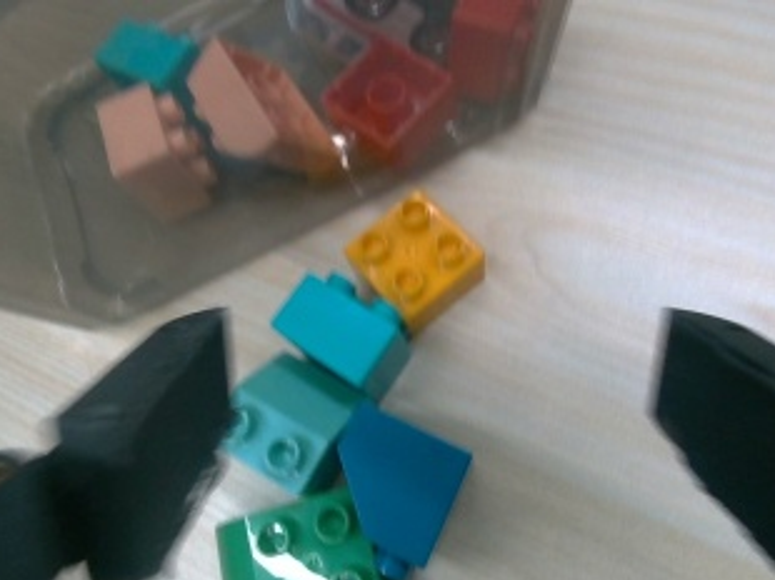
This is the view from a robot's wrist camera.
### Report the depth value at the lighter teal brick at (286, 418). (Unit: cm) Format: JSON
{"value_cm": 14.4}

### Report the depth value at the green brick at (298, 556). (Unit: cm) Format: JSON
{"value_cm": 14.0}

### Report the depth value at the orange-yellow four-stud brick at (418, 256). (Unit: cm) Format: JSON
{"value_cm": 16.5}

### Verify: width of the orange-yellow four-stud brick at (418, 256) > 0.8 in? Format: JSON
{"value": true}

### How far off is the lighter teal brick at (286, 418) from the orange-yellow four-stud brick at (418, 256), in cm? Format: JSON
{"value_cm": 6.1}

